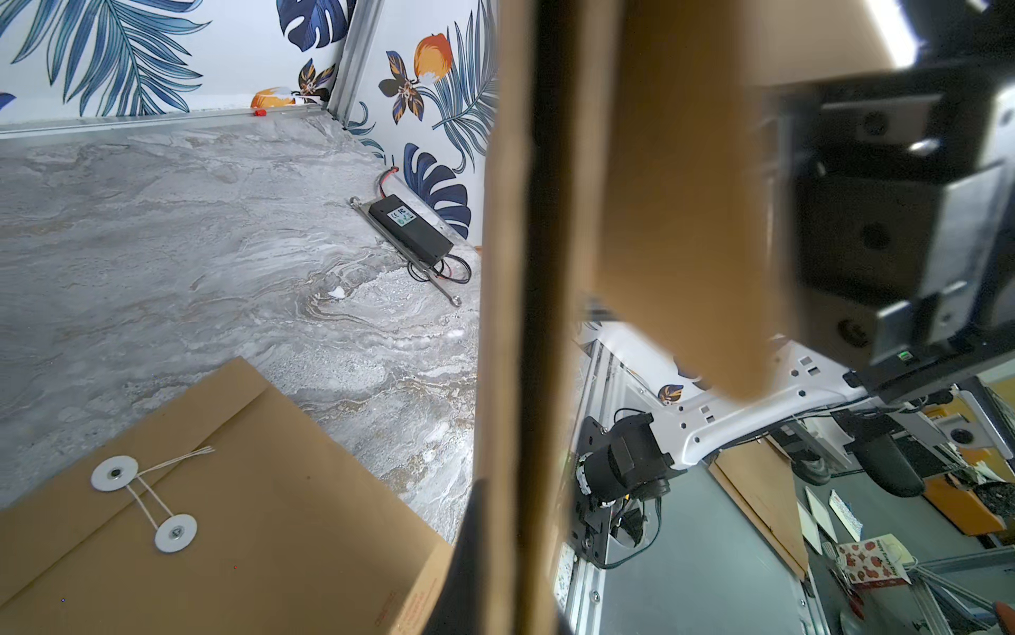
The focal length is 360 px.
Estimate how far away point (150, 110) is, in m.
0.496
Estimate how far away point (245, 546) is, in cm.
28.7
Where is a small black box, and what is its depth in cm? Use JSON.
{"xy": [407, 226], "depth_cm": 60.8}
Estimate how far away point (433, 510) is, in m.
0.387
